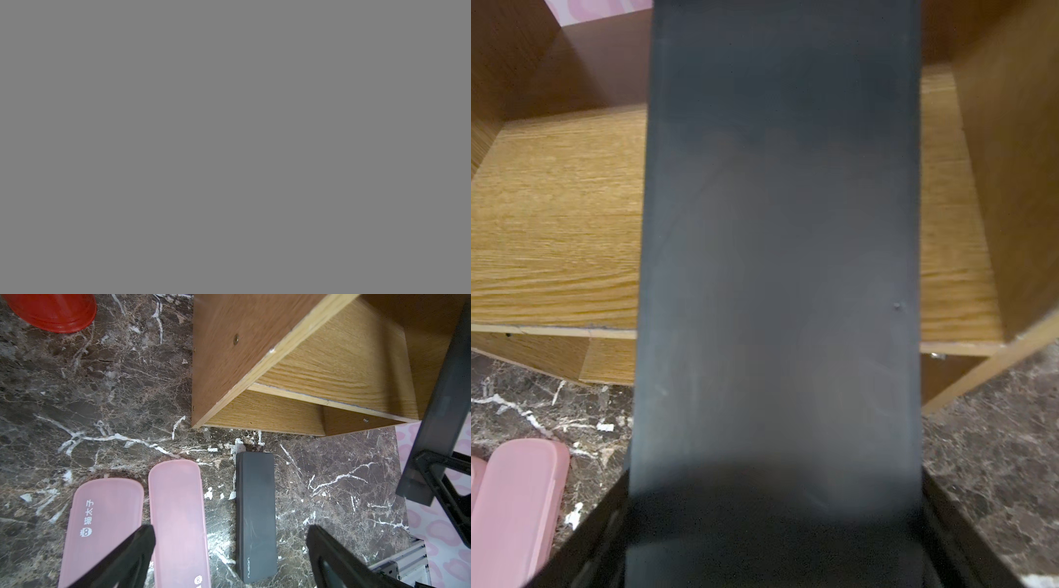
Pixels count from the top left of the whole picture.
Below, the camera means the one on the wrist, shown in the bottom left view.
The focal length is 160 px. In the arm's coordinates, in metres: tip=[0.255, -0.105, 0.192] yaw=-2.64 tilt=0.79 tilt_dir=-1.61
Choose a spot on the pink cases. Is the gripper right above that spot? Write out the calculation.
Pink cases: at (178, 510)
Spot straight below the gripper: (178, 497)
Error right in the picture ≈ 0.001 m
Error up in the picture ≈ -0.017 m
Picture right, in the arm's axes = (cos(yaw), sin(yaw)) = (cos(-2.64), sin(-2.64)) = (-0.877, -0.481)
Picture up, in the arm's axes = (-sin(yaw), cos(yaw)) = (0.481, -0.877)
Move = error right * picture right + error up * picture up = 0.001 * (-0.877, -0.481) + (-0.017) * (0.481, -0.877) = (-0.009, 0.014) m
Target = tip + move = (0.255, -0.105) + (-0.009, 0.014) = (0.246, -0.091) m
Length of the move = sqrt((-0.009)^2 + 0.014^2) = 0.017 m
Lined up (within 0.02 m)? 0.017 < 0.02, so yes
